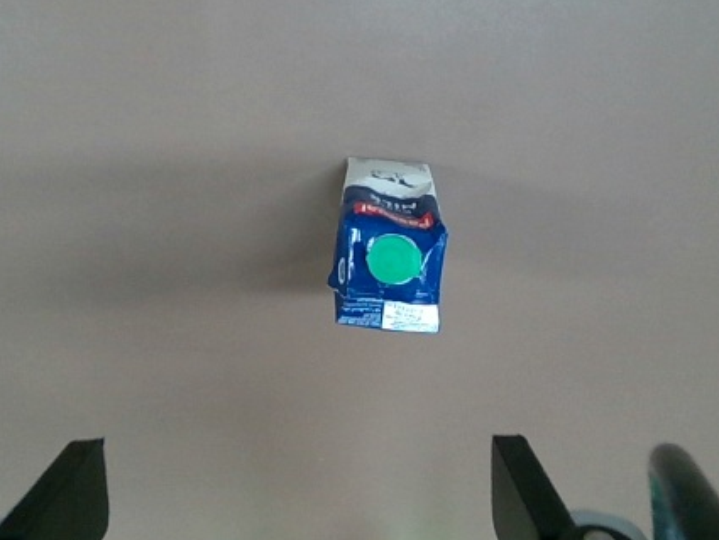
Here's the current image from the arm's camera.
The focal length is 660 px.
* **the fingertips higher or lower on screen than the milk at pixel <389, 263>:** lower
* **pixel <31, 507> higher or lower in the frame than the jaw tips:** lower
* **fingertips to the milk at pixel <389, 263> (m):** 0.261
